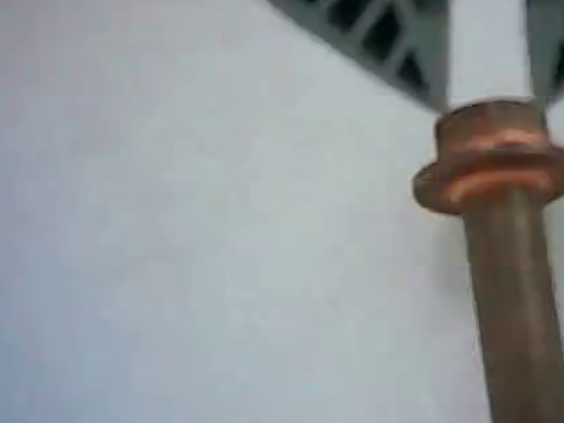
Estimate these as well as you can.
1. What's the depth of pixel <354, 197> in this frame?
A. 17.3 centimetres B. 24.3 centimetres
A
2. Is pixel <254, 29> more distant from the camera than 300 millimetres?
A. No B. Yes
A
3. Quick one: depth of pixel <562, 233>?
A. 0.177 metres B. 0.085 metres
A
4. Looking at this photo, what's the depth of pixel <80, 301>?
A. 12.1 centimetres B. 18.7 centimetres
B
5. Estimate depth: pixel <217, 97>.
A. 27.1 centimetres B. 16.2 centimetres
B
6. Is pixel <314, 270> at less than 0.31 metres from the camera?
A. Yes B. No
A
